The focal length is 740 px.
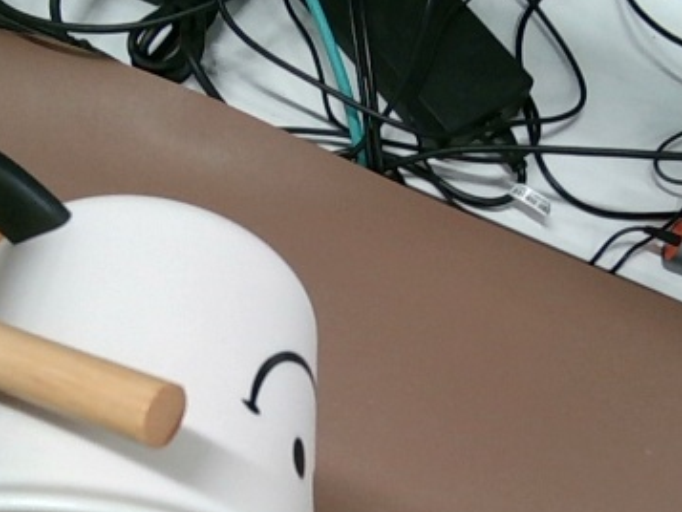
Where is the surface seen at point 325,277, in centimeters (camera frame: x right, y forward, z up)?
(-1.0, 47.3, -1.5)

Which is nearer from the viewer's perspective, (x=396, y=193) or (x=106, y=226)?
(x=106, y=226)

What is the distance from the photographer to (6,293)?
0.147 m

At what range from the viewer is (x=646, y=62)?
0.594 m

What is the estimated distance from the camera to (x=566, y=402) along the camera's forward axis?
0.459 meters

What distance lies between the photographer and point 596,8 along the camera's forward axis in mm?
610

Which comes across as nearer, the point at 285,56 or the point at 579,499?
the point at 579,499

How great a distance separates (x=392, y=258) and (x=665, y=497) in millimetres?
227

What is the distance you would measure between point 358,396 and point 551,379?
125 millimetres

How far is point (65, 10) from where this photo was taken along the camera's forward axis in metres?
0.545

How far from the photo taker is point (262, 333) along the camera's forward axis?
0.508 feet

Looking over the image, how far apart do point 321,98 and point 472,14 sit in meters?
0.124

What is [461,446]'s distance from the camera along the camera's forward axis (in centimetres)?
43.8

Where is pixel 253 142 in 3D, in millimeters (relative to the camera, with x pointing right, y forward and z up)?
(-58, 505, 75)

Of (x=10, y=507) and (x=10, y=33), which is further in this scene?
(x=10, y=33)

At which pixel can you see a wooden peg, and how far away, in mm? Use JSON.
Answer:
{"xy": [35, 373], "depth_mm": 112}

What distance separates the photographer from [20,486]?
114mm

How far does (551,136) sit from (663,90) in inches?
4.28
